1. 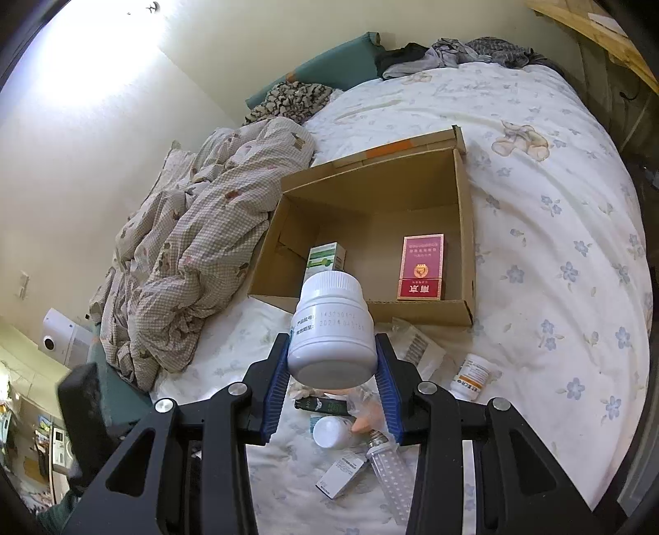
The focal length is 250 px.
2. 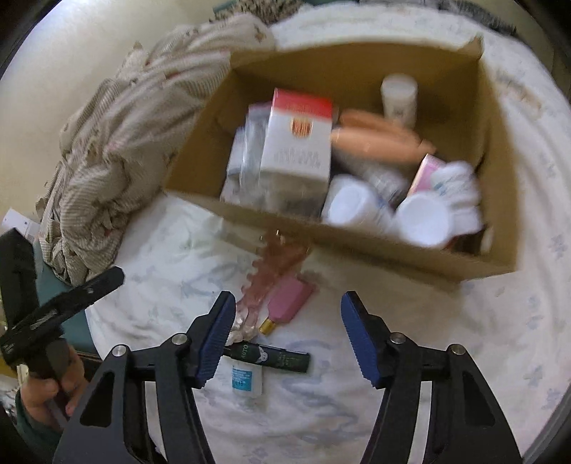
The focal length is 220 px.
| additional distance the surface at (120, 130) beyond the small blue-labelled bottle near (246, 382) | 4 in |
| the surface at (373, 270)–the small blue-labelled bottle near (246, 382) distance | 6 in |
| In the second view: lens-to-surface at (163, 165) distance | 13 in |
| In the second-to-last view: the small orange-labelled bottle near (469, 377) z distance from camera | 8 in |
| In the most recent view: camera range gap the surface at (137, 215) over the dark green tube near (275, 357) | 8 in |
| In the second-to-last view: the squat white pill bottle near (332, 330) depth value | 4 in |
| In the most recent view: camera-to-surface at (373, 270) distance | 7 in |
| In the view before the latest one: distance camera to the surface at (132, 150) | 42 in |
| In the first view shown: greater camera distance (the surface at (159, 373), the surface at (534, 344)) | The surface at (159, 373) |
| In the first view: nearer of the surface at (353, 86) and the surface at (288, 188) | The surface at (288, 188) |
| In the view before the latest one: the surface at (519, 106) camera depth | 13 in |
